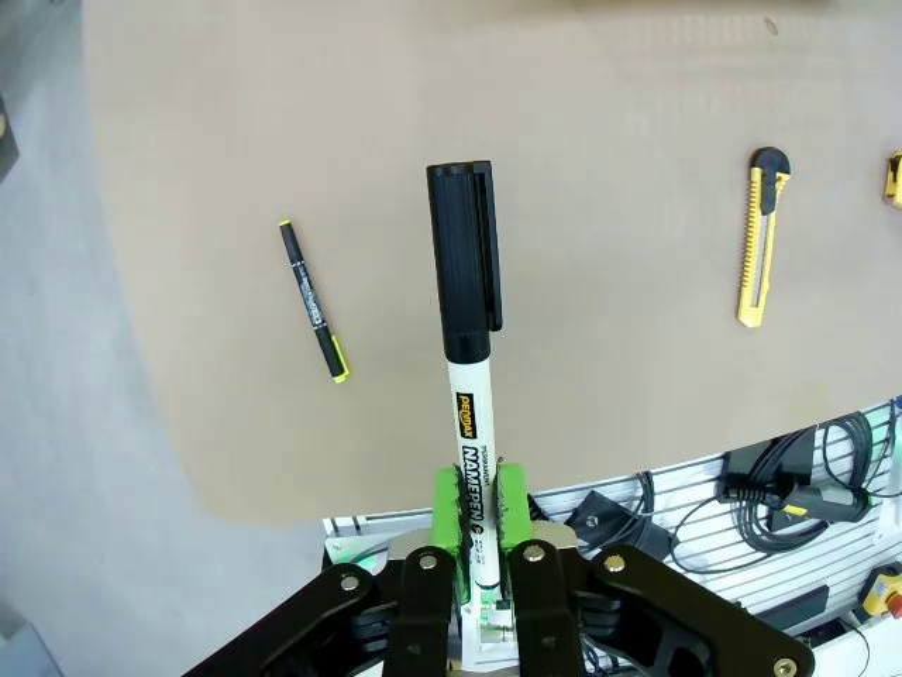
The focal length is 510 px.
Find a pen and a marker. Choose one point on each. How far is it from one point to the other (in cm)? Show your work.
Pen: at (327, 339), depth ~ 39.2 cm
Marker: at (461, 196), depth ~ 10.9 cm
Offset across the image ~ 10.2 cm
Depth offset = 39.2 - 10.9 = 28.3 cm
Total distance = sqrt(offset across the image**2 + depth offset**2) = sqrt(10.2**2 + 28.3**2) = 30.1 cm
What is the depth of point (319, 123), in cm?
35.5
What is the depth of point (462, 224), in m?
0.111
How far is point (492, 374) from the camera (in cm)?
39.8
